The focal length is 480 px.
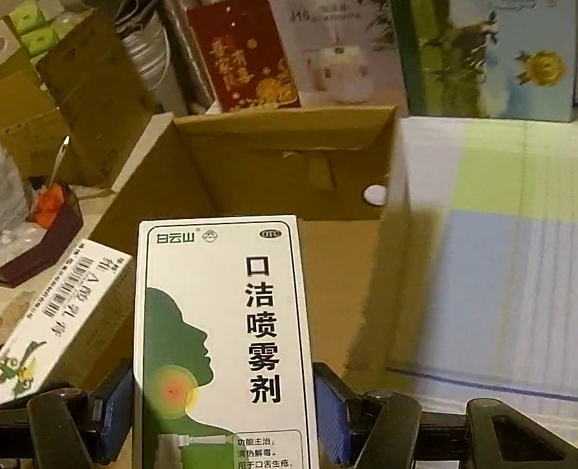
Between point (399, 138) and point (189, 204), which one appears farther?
point (189, 204)

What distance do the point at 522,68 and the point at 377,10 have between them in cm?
17.3

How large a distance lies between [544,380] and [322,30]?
1.372 ft

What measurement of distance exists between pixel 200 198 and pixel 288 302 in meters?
0.369

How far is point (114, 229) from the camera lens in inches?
14.67

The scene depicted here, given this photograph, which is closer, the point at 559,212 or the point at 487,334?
the point at 487,334

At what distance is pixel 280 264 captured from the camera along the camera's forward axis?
0.474 ft

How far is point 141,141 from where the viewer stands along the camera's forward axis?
1379 millimetres

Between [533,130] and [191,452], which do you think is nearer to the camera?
[191,452]

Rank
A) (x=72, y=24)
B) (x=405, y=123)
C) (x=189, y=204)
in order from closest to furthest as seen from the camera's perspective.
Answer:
(x=189, y=204) < (x=405, y=123) < (x=72, y=24)

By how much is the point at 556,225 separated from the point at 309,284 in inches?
9.70

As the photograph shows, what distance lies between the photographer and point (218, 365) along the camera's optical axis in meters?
0.127

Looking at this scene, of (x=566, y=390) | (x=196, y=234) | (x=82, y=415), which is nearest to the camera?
(x=82, y=415)

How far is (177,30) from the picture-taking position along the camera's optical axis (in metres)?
1.551

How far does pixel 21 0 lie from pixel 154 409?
2.064 meters

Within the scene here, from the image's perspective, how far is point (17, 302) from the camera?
36.97 inches

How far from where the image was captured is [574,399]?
11.89 inches

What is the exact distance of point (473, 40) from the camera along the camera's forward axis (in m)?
0.468

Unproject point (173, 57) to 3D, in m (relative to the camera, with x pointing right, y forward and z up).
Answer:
(-0.398, 1.619, 0.641)

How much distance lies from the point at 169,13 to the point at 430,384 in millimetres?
1542

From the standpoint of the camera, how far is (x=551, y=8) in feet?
1.335

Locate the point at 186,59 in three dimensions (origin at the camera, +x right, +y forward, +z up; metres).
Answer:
(-0.354, 1.635, 0.636)

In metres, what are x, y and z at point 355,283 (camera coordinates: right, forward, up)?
(0.060, 0.424, -0.043)
